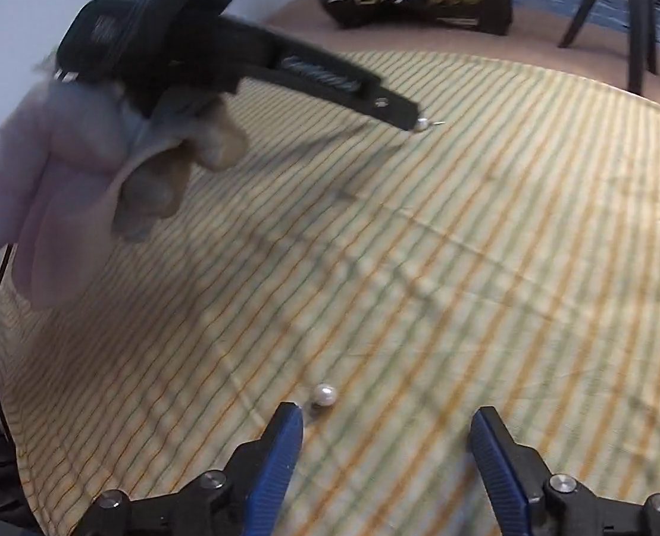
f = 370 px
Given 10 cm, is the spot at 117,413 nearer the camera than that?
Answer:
No.
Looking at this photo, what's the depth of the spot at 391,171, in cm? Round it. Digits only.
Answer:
20
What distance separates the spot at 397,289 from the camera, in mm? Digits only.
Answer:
152
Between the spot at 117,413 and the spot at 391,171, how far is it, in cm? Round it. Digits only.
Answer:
20
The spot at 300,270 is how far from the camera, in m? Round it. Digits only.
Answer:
0.17
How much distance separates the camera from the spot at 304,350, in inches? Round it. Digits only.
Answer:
6
